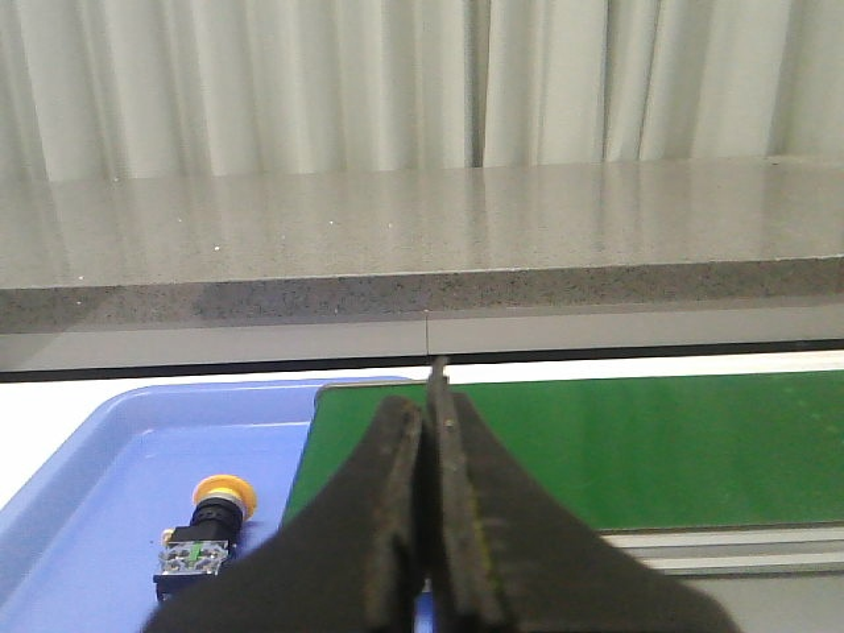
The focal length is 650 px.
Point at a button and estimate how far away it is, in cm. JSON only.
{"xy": [205, 534], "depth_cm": 36.6}
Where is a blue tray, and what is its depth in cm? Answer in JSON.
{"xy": [79, 462], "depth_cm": 45.6}
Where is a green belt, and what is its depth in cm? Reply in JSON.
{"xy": [633, 450], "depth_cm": 36.2}
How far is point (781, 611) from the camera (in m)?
0.319
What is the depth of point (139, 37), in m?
1.126
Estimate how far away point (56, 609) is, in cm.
35.6
